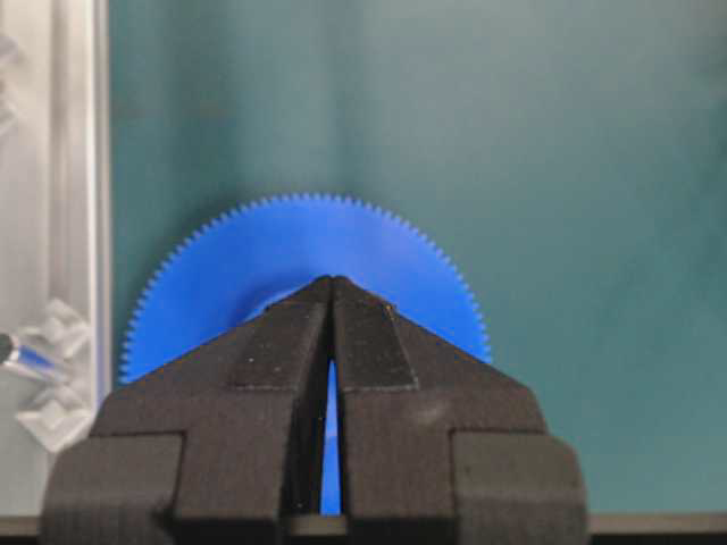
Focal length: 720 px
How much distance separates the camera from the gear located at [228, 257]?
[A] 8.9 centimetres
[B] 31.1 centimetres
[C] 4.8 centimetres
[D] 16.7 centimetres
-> B
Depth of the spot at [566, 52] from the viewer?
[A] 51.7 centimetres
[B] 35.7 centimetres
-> B
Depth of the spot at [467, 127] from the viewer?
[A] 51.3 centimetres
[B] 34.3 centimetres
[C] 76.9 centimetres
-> B
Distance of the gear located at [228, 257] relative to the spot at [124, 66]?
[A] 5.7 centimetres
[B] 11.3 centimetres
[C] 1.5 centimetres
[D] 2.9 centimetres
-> B
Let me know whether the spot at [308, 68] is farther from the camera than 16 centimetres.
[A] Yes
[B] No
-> A
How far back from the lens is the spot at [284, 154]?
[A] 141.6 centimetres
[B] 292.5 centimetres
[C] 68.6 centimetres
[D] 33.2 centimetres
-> D
